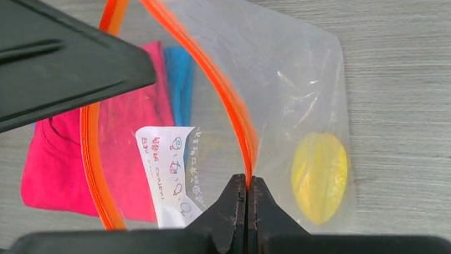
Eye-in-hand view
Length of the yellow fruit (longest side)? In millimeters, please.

105

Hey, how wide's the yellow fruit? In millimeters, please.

63

